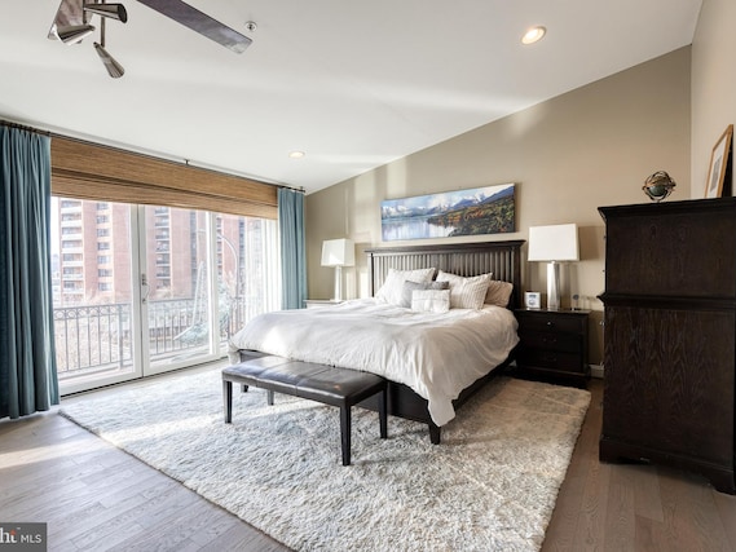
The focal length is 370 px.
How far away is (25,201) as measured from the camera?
3040 millimetres

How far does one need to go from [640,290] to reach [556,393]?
61.1 inches

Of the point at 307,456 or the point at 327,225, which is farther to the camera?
the point at 327,225

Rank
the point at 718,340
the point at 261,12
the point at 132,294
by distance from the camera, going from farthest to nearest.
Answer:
1. the point at 132,294
2. the point at 261,12
3. the point at 718,340

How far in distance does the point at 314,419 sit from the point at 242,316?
2.80 meters

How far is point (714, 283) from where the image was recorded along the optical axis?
187 centimetres

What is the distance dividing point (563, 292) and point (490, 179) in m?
1.52

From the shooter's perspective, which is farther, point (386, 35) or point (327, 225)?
point (327, 225)

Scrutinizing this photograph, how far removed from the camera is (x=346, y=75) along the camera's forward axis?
3.02 meters

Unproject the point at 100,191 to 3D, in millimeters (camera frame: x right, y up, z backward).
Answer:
(-2595, 816, -3636)

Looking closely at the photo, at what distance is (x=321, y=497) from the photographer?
1864mm

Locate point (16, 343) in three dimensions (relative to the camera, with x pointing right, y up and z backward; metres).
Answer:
(-2.78, -0.53, -2.97)

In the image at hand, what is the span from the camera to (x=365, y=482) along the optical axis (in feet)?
6.48

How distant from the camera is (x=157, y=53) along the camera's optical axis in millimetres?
2505

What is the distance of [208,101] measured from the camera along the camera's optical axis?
125 inches

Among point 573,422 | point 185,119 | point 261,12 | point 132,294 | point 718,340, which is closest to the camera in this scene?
point 718,340

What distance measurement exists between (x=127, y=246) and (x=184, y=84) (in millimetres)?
1964

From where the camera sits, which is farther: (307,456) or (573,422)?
(573,422)

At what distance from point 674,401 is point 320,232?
4.80 meters

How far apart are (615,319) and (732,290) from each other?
52 centimetres

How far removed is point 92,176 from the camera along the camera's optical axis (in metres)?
3.58

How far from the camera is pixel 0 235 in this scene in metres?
2.94

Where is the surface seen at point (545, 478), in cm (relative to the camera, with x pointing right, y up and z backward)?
(94, -108, -197)
